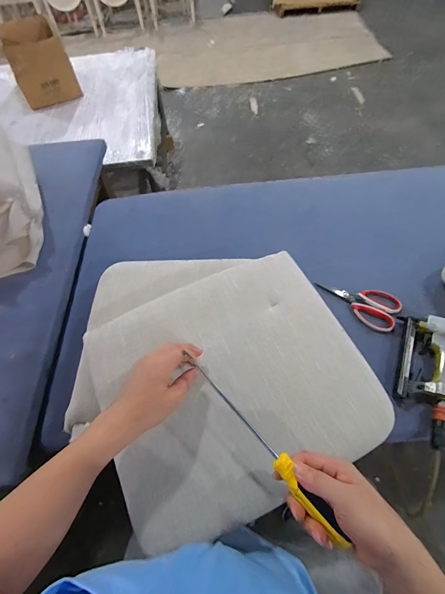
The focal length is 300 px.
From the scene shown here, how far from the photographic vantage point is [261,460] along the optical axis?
0.435 m

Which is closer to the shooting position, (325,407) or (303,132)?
(325,407)

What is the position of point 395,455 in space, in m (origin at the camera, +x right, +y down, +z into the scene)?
(0.639, 0.585, 1.103)

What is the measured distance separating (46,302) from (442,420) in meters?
0.838

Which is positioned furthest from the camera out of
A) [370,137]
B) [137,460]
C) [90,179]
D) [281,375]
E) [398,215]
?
[370,137]

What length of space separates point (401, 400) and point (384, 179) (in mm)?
707

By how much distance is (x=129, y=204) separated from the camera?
0.930 meters

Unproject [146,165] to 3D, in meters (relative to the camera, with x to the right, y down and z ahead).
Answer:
(-0.320, -0.550, 1.251)

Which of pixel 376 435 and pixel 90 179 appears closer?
pixel 376 435

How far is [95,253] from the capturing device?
0.833 meters

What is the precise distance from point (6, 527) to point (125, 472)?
0.489ft

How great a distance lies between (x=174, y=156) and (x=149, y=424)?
2.277 metres

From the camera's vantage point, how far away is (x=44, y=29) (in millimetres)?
1581

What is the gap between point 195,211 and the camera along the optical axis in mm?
975

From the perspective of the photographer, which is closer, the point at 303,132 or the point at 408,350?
the point at 408,350

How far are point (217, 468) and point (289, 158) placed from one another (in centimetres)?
221.7

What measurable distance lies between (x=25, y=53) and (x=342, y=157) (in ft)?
6.315

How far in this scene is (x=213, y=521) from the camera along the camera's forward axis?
40.7cm

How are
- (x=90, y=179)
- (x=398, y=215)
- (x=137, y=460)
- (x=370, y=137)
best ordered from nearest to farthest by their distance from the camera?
1. (x=137, y=460)
2. (x=398, y=215)
3. (x=90, y=179)
4. (x=370, y=137)

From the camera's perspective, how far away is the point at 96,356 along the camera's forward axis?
52.5cm

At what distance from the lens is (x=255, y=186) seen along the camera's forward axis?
1.001 metres

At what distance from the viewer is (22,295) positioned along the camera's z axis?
0.701 meters

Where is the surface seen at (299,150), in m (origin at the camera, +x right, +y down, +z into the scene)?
(0.570, -1.087, 2.219)
